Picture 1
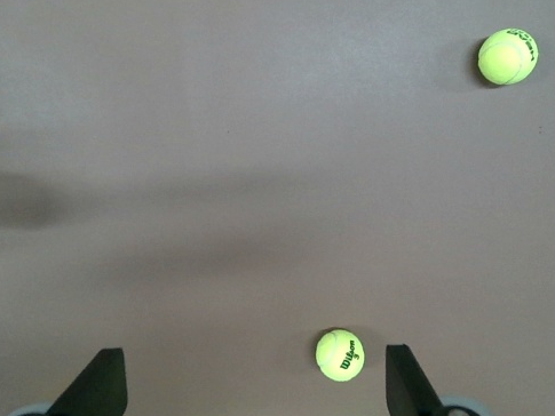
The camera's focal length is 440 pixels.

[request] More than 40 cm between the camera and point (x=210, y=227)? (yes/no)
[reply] Yes.
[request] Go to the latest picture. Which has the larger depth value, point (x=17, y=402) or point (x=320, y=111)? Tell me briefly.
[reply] My answer is point (x=17, y=402).
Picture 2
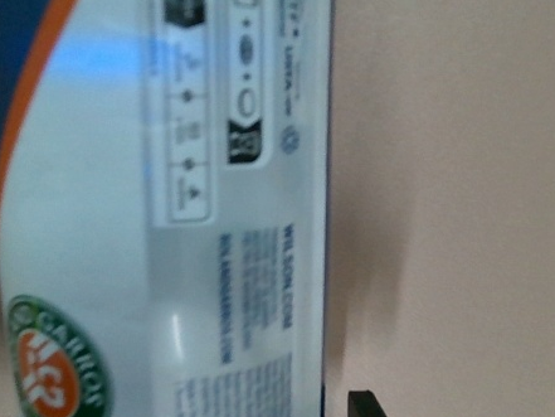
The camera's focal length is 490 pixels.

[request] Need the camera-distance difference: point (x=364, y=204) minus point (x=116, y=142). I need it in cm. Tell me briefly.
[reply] by 7.9 cm
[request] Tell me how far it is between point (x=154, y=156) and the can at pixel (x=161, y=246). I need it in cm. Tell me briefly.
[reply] 1.5 cm or so.
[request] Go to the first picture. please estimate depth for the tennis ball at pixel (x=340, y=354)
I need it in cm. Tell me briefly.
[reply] About 61.3 cm from the camera.
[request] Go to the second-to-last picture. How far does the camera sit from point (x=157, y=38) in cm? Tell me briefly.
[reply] Point (x=157, y=38) sits about 57.6 cm away.
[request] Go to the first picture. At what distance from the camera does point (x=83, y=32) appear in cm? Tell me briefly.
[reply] Looks like 57.8 cm.
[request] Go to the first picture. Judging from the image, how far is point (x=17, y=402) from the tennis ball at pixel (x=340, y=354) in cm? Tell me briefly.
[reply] Approximately 51.7 cm.
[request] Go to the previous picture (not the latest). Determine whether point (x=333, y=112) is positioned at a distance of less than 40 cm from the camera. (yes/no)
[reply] No.
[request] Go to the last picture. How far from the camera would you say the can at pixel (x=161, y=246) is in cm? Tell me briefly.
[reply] 8.1 cm from the camera.
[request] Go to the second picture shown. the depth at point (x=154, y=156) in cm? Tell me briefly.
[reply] 7.9 cm or so.
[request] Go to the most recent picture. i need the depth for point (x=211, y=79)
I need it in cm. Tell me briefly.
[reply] Roughly 8.0 cm.
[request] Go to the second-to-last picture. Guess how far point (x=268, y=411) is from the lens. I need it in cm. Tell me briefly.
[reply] I'd say 69.9 cm.
